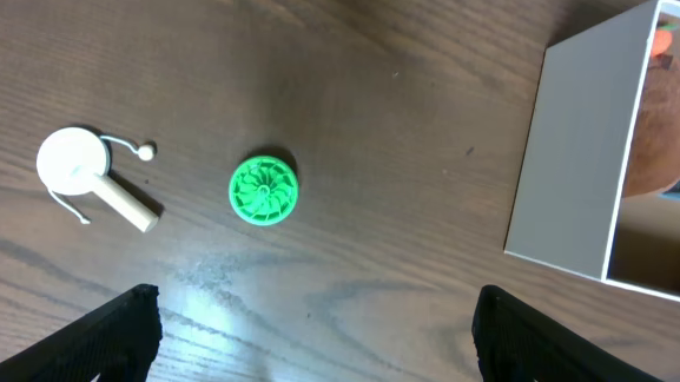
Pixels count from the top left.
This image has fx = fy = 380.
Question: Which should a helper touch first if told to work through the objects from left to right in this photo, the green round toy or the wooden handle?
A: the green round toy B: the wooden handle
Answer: B

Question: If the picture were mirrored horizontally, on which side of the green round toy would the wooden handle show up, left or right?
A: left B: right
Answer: B

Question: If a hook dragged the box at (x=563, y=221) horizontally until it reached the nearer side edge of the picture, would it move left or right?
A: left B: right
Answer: B

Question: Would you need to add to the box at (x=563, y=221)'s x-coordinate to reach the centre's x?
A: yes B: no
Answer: B

